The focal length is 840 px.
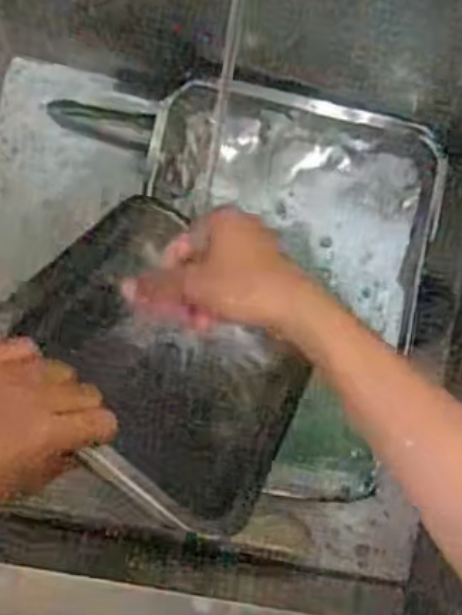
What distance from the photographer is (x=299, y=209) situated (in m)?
0.871

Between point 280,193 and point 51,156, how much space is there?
231 mm

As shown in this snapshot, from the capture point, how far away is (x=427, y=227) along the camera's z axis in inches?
33.66

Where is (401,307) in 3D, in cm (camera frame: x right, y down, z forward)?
(17.1, 0.0, 83.7)

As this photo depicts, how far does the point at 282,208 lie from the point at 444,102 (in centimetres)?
19.2

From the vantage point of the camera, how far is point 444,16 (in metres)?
0.815

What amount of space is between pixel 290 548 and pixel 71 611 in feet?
1.072

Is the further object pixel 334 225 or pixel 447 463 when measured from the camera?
pixel 334 225

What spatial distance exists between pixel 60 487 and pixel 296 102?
0.439 meters

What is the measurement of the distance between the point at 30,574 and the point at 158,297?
197mm

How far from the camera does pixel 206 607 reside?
53.3cm

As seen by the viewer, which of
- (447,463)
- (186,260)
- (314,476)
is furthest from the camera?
(314,476)

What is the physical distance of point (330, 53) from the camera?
0.844 m

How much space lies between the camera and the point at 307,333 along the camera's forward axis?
1.563 feet

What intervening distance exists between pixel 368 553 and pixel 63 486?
1.020ft

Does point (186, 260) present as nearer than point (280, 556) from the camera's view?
Yes

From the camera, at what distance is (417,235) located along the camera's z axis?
2.808ft

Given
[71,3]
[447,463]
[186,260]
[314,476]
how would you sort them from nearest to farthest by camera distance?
1. [447,463]
2. [186,260]
3. [71,3]
4. [314,476]

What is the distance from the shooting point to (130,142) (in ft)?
2.925

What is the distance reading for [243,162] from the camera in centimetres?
86.9

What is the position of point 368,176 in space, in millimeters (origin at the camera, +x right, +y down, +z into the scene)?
(142, -132, 868)

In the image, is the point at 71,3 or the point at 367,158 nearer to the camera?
the point at 71,3

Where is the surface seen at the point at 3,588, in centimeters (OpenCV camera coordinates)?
(-14.5, 18.0, 53.4)
